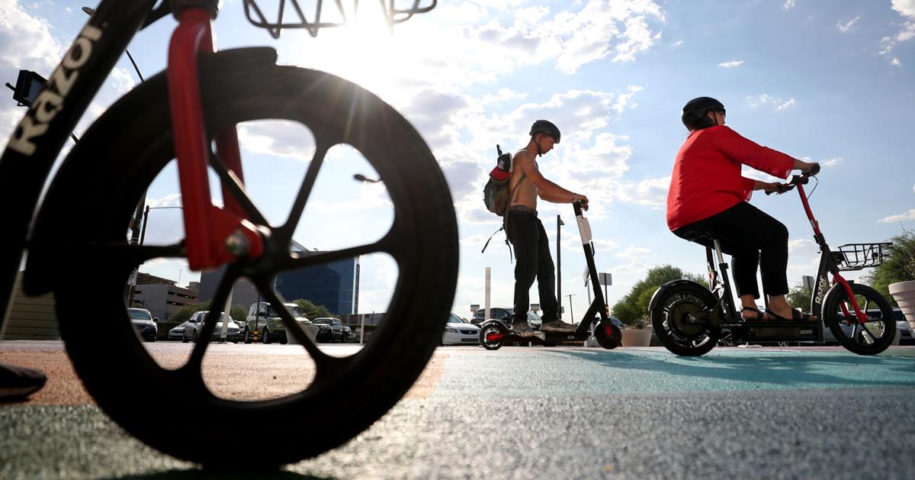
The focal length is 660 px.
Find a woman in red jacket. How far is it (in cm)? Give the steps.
Position in the image: (729, 207)
Endpoints: (692, 99), (777, 319)
Span in pixels = √((777 − 692)² + (319 − 99)²) = 236 px
Actual span ≈ 146.8 cm
Depth = focal length × actual span ÷ span in pixels = 660 × 146.8 ÷ 236 = 410.5 cm
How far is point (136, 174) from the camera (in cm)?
164.7
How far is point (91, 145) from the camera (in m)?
1.623
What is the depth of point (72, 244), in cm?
161.7
